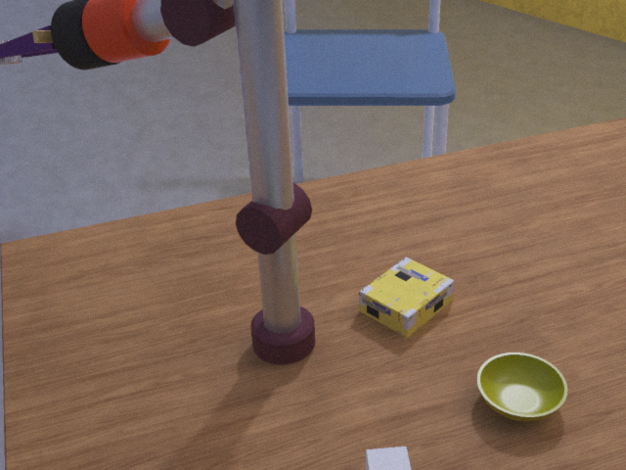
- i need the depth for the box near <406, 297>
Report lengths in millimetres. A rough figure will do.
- about 864 millimetres
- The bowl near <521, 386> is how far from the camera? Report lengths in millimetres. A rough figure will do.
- about 781 millimetres
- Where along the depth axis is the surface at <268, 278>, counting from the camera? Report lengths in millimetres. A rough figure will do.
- about 777 millimetres
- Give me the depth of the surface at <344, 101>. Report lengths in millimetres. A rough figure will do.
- about 1763 millimetres
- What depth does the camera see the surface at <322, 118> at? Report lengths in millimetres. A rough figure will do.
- about 2686 millimetres
